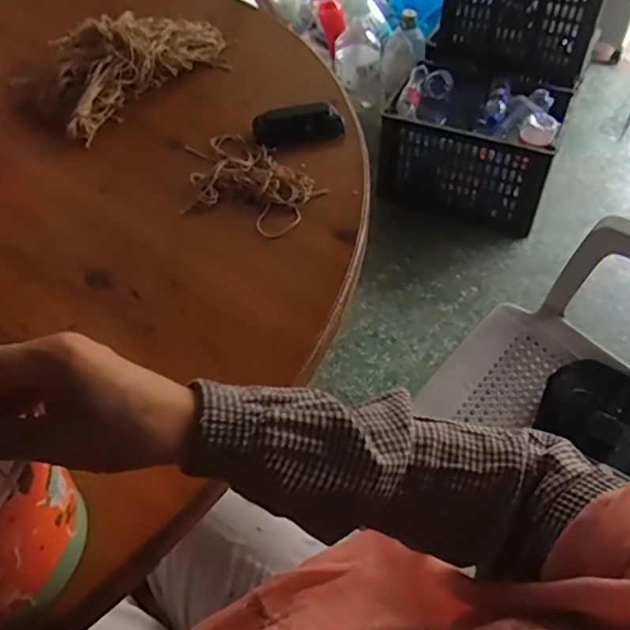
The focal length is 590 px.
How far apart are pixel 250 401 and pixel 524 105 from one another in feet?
5.226

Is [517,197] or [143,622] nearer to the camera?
[143,622]

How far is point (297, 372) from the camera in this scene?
0.515 metres

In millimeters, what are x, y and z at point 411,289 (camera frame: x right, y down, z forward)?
(268, -67, 1616)

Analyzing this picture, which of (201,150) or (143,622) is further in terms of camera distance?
(201,150)

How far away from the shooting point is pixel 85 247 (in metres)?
0.615

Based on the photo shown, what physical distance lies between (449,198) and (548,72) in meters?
0.466

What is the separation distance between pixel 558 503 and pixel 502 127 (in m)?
1.500

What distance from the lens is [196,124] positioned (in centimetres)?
76.0

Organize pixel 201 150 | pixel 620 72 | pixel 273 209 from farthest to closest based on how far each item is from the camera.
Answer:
pixel 620 72, pixel 201 150, pixel 273 209

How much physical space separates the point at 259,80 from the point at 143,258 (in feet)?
1.181

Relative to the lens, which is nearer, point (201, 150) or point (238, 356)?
point (238, 356)

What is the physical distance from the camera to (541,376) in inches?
36.55

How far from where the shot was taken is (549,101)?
1.564 m

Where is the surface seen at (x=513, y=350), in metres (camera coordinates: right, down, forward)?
(0.325, 0.059, 0.944)

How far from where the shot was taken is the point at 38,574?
0.360m

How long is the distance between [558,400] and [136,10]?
3.121ft

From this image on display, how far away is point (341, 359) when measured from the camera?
1.472m

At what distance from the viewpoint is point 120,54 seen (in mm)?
763

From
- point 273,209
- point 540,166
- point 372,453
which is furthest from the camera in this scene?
point 540,166

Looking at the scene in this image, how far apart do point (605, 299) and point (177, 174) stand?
4.047ft

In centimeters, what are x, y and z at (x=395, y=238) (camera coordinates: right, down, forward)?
(24.6, -23.1, 179.7)

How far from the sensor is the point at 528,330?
3.132ft
